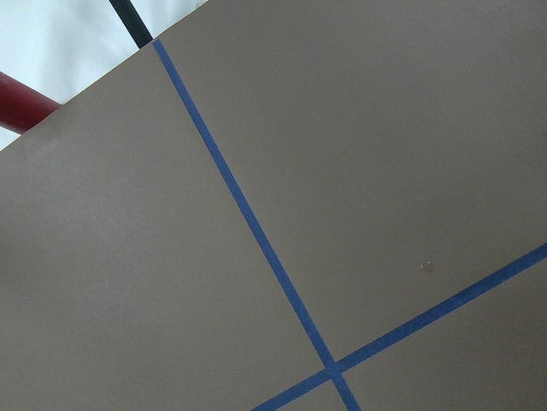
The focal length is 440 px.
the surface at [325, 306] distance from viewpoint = 39.4 cm
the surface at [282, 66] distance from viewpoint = 45.0 cm
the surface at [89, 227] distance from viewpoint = 47.8 cm
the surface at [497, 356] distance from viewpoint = 34.9 cm
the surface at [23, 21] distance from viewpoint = 71.5 cm
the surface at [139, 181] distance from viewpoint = 47.1 cm
